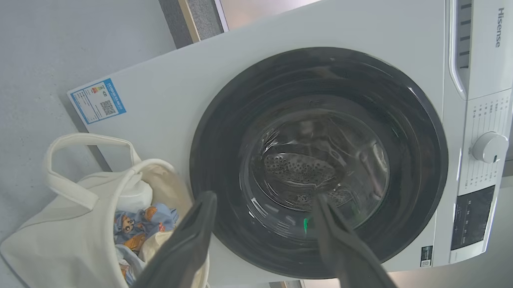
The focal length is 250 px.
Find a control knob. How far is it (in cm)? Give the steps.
Position in the image: (487, 146)
Edge pixels: (475, 142), (506, 152)
Apparent span = sqrt((506 - 475)^2 + (152 - 142)^2) = 33 px
True span: about 6.2 cm
Distance from the camera = focal length * true span / apparent span = 250 * 6.2 / 33 = 47.0 cm
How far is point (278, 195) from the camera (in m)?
0.576
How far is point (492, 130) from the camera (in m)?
0.444
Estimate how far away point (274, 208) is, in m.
0.595
